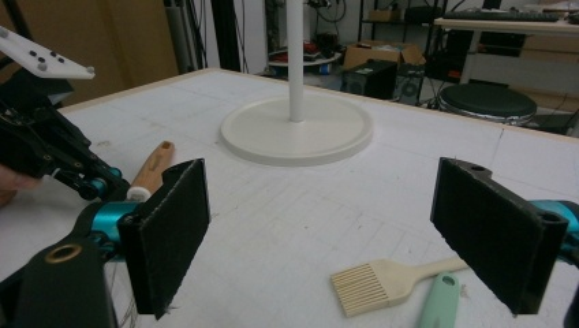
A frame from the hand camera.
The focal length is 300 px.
Depth of the brush located at [383, 283] from the viewer?
A: 0.11 meters B: 0.19 meters C: 0.04 meters D: 0.07 meters
B: 0.19 meters
Which is at a greater distance from the camera, the spot at [175, 22] or the spot at [362, 14]?
A: the spot at [175, 22] B: the spot at [362, 14]
B: the spot at [362, 14]
how far away is the spot at [201, 107] from the camera in this shot
A: 1.30 meters B: 0.81 meters C: 0.31 meters D: 0.50 meters
D: 0.50 meters
What distance is the spot at [17, 217] from the camera at?
A: 0.05 meters B: 0.09 meters C: 0.27 meters D: 0.16 meters
C: 0.27 meters
Depth estimate for the spot at [359, 55], please.
A: 9.70 meters B: 1.40 meters C: 5.09 meters D: 2.67 meters
D: 2.67 meters
Guess how far the spot at [142, 55] is from the lens.
A: 4.01 meters B: 1.94 meters C: 8.30 meters
B: 1.94 meters
Can you tell how far the spot at [27, 166] is from the camera?
A: 0.23 meters B: 0.43 meters C: 0.13 meters D: 0.07 meters
A: 0.23 meters
How far do you reckon the spot at [17, 217] is from the brush located at [383, 283]?
A: 0.66 meters B: 0.33 meters
B: 0.33 meters
